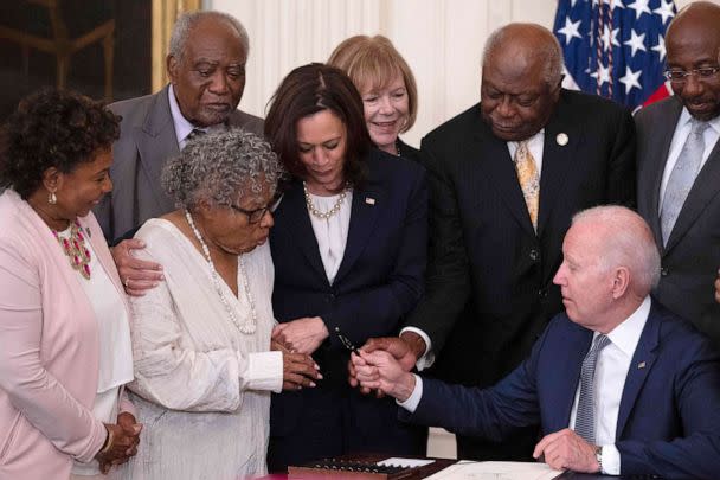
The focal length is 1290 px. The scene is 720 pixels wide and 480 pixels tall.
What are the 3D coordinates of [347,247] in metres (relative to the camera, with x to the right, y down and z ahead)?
(-0.04, 0.02, 4.25)

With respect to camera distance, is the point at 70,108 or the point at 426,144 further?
the point at 426,144

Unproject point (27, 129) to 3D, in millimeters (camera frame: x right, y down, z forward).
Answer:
(-919, -305, 3559)

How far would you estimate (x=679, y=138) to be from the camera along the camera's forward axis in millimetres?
4746

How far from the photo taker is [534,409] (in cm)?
418

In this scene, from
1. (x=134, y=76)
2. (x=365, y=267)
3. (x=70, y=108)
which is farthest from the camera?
(x=134, y=76)

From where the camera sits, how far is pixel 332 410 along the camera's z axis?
4258 mm

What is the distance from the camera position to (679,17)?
15.6 ft

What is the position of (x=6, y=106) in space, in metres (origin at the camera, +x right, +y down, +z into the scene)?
(-1.54, -0.58, 5.61)

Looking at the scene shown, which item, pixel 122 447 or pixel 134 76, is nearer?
pixel 122 447

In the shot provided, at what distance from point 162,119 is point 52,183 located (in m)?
1.05

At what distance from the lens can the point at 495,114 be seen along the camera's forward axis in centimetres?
455

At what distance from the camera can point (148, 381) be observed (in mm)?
3896

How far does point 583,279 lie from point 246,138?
44.4 inches

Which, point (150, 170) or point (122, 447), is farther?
point (150, 170)

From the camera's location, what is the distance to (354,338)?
166 inches

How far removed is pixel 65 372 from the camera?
3.62m

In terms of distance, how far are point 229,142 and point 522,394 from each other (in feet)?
4.08

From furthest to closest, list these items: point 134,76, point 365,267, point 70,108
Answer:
point 134,76
point 365,267
point 70,108

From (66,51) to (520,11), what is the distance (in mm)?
2329

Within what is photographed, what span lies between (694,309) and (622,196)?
0.48 meters

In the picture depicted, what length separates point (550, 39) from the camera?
457cm

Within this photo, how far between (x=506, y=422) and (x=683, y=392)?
649 mm
